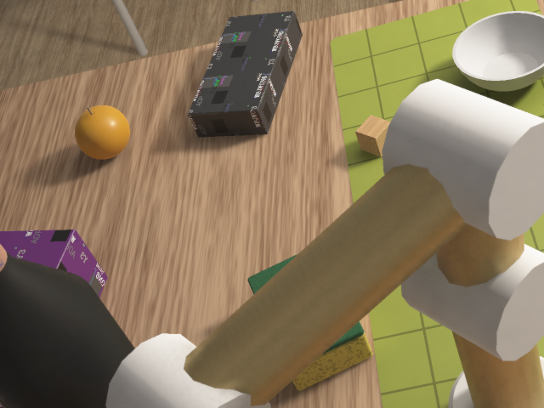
the bowl @ (502, 51) range from camera = 39 inches
distance camera to the block @ (372, 135) = 37 inches
depth to the box @ (246, 76) = 41 inches
the point at (250, 140) z-depth = 41 inches
